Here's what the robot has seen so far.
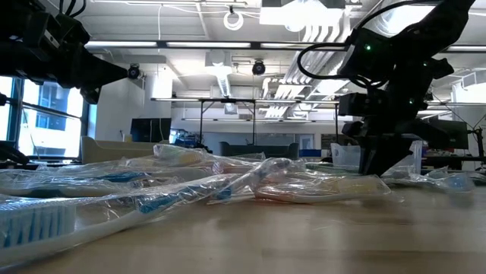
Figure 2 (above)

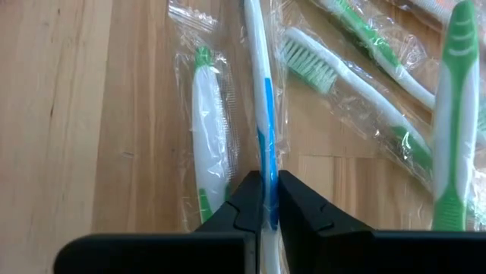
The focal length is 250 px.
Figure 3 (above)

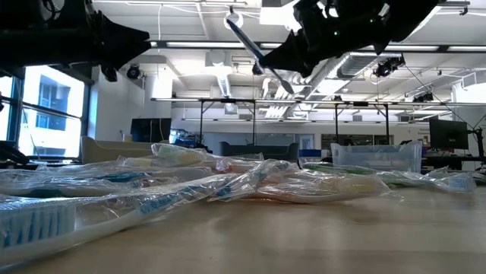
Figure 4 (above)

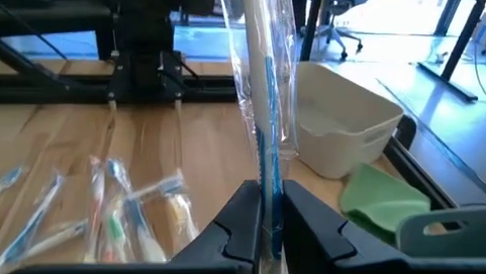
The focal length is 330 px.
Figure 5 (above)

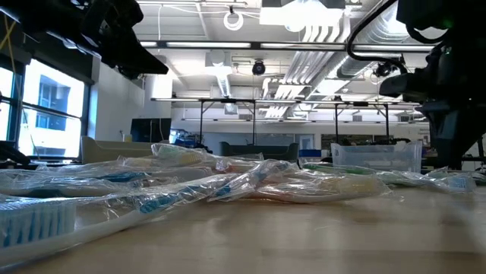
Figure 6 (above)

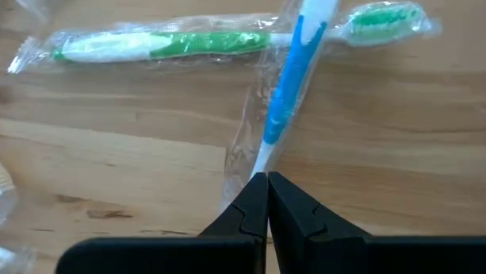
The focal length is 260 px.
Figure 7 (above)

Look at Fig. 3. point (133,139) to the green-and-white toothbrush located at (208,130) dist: 34 millimeters
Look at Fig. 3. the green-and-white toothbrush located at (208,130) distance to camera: 100 millimeters
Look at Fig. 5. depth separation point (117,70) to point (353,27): 3150 millimeters
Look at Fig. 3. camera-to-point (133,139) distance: 105 millimeters
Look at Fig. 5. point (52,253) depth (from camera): 312 millimeters
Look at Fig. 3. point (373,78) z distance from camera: 119 millimeters
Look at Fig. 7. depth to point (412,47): 124 millimeters
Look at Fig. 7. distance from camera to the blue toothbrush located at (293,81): 122 millimeters
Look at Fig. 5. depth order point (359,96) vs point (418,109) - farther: Point (418,109)
